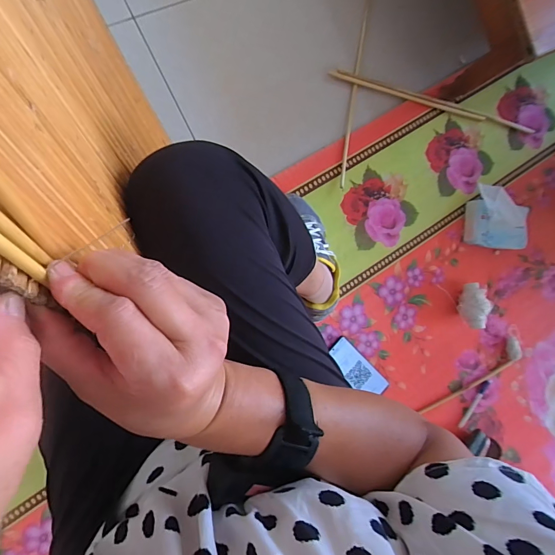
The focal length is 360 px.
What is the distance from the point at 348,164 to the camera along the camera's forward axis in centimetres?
76.7

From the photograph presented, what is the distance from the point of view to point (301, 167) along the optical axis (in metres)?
0.75

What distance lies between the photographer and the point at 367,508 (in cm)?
24.7

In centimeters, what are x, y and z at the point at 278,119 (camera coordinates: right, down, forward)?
(0.3, -32.5, 74.8)

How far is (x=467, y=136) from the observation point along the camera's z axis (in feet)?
2.67

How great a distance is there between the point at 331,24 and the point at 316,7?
0.142 ft

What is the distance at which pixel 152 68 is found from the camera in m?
0.69

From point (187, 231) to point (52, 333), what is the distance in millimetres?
158

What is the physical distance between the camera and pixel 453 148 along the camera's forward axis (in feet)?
2.67

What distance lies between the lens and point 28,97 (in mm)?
200

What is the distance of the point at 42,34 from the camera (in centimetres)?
25.0

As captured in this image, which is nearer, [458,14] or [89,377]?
[89,377]

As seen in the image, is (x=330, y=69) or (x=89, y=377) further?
(x=330, y=69)

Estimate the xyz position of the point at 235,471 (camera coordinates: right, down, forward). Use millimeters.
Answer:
(-31, 144, 270)

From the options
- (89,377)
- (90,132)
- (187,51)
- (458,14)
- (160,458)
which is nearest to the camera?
(89,377)

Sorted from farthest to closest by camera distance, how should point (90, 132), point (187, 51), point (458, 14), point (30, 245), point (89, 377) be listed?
point (458, 14) > point (187, 51) > point (90, 132) > point (89, 377) > point (30, 245)

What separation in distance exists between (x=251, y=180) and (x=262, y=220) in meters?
0.04

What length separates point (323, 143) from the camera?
758 millimetres

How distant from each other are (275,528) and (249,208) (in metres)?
0.25

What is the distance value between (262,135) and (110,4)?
0.35 metres

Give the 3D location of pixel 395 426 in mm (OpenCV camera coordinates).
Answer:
(95, 120, 294)

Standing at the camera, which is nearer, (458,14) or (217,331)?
(217,331)

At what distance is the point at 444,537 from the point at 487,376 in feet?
3.06
